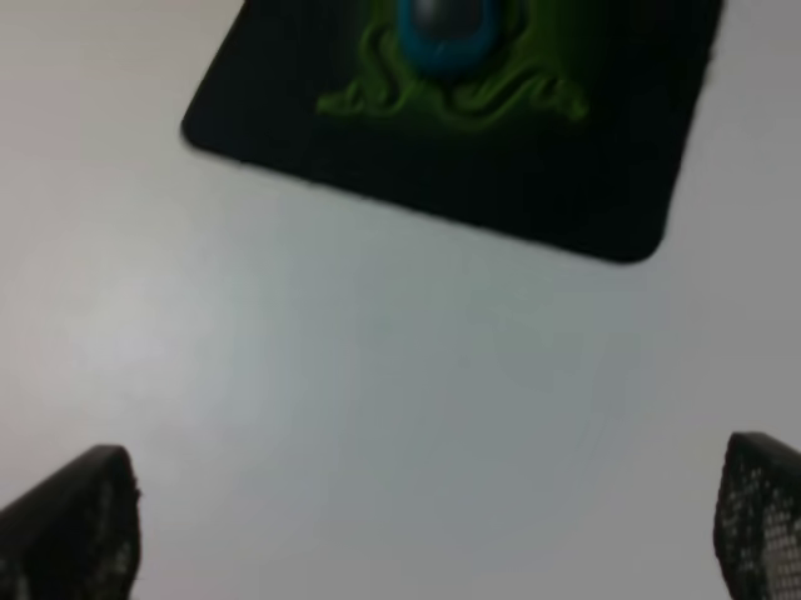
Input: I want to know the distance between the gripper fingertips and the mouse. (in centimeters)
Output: 34.8 centimetres
